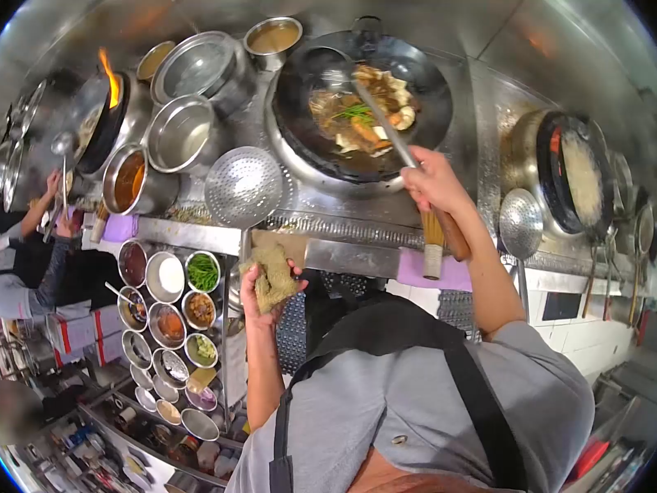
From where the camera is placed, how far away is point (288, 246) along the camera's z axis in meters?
0.669

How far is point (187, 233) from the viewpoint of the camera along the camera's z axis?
68.0 centimetres

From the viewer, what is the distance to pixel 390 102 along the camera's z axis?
0.572m

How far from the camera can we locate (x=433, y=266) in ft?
1.992

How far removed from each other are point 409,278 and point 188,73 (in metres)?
0.923

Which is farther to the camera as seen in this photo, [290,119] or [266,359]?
[290,119]

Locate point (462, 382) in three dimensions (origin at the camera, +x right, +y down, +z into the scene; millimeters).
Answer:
(138, 138, 203)

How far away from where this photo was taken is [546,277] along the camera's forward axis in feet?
2.191

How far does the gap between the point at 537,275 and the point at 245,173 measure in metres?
1.053

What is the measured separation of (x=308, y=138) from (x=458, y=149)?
20.27 inches

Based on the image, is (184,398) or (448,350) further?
(184,398)

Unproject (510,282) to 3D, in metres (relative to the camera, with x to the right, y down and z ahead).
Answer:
(0.306, 0.060, 0.340)

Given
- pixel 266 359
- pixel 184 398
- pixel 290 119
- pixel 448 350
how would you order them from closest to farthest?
pixel 448 350
pixel 266 359
pixel 290 119
pixel 184 398

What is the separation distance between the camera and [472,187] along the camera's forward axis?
695mm

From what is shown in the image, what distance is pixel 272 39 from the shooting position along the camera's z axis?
0.697m

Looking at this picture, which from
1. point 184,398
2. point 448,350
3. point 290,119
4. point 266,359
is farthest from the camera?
point 184,398

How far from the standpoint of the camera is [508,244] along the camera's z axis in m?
0.729

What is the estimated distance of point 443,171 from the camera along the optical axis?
34.4 cm

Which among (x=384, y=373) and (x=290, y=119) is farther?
(x=290, y=119)

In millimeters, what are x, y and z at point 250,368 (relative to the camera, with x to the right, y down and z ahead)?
(-153, 241, 441)

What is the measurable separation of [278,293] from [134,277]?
0.607 m

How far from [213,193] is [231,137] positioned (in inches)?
8.25

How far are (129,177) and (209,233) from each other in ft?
1.182
